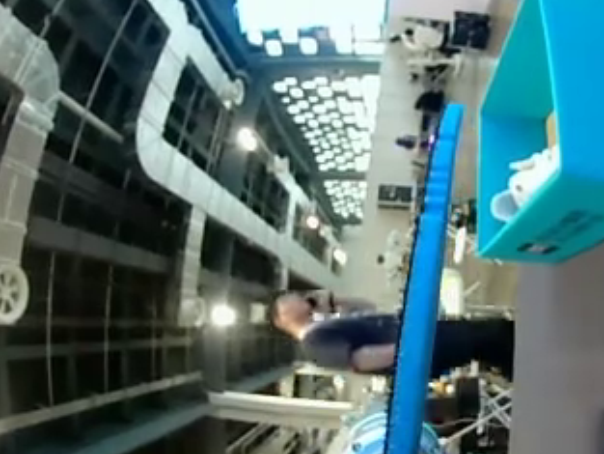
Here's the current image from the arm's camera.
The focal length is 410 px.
Prompt: What's the distance from my viewpoint to point 226,76?
Response: 20.8 feet.

Prompt: What's the distance from my viewpoint to point 166,429?
Response: 16.4 feet.

Prompt: What's the distance from my viewpoint to point 205,228?
Response: 21.4 feet.

Prompt: What's the distance from my viewpoint to point 560,369?
Response: 1.7 feet.

Prompt: What's the distance from my viewpoint to point 136,82?
Response: 15.7 feet.

